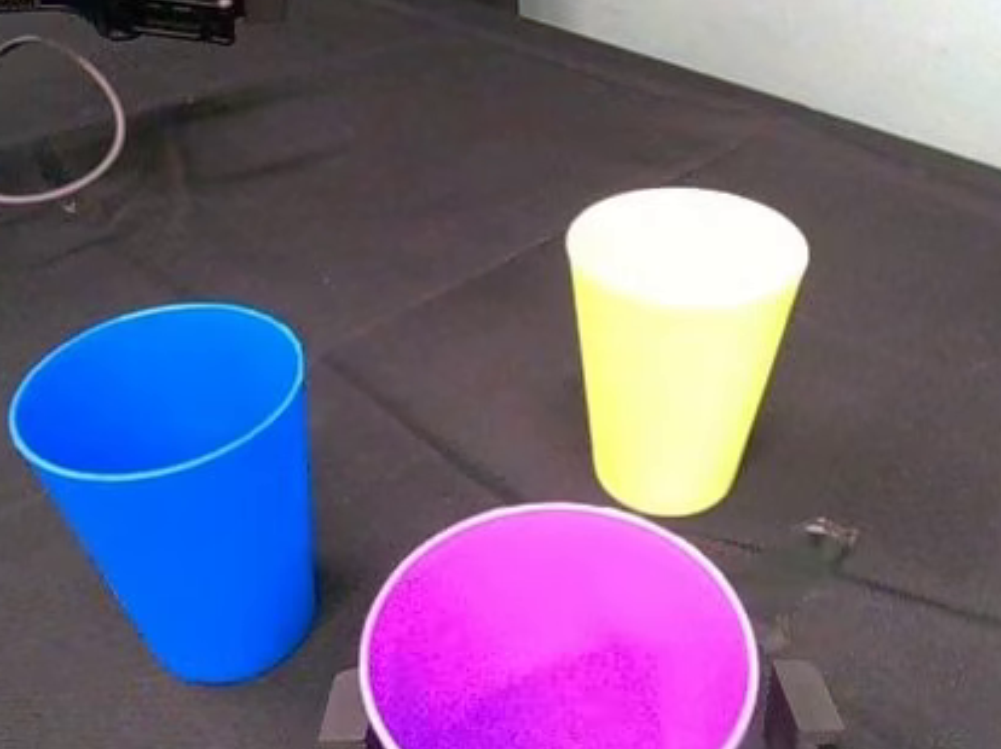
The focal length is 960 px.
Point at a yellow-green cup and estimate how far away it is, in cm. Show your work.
Location: (685, 274)
Endpoints: (608, 490), (706, 189)
Size in the image = √((706 − 608)² + (490 − 189)²) = 317 px
Real size ≈ 9.4 cm
Depth = focal length × real size ÷ size in the image = 960 × 9.4 ÷ 317 = 28.5 cm
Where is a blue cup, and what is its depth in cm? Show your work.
Location: (158, 428)
Endpoints: (152, 311), (171, 673)
Size in the image = √((171 − 152)² + (673 − 311)²) = 362 px
Real size ≈ 9.2 cm
Depth = focal length × real size ÷ size in the image = 960 × 9.2 ÷ 362 = 24.4 cm
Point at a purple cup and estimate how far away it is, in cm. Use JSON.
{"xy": [562, 658], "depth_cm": 19.1}
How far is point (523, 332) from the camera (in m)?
0.368
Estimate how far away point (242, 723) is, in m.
0.236
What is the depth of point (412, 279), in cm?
40.1
